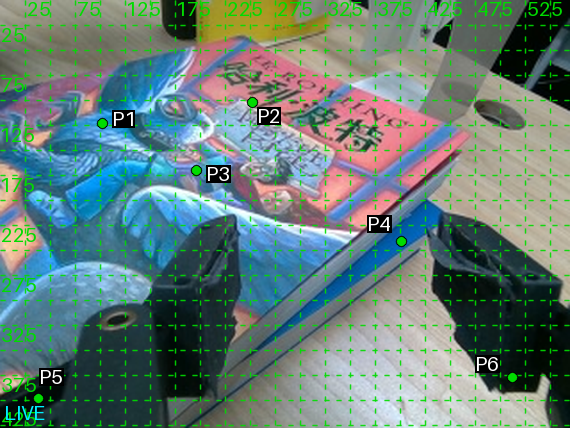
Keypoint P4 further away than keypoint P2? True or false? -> False
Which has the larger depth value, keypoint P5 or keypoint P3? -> Keypoint P3
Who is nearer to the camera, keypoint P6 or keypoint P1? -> Keypoint P6
